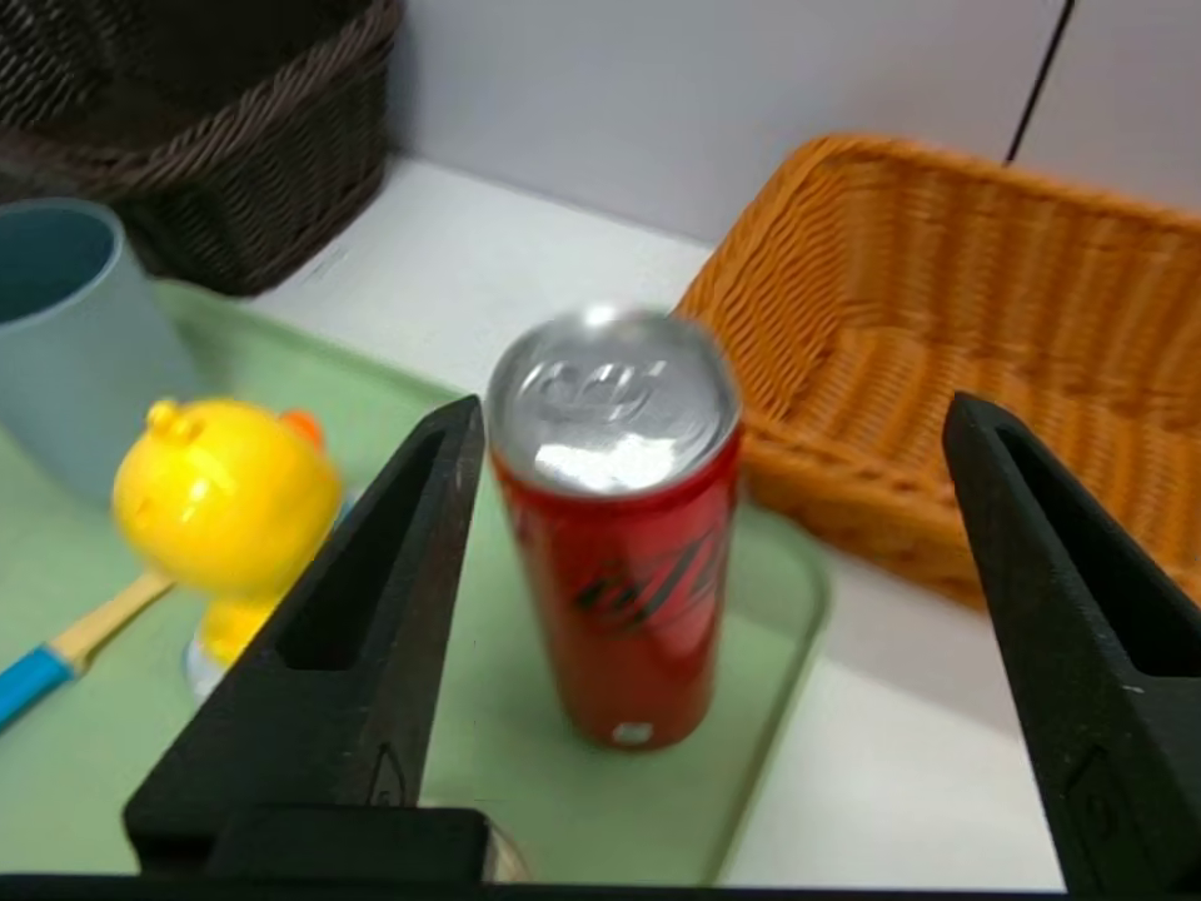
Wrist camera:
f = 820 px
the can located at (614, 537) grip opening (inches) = 1.9
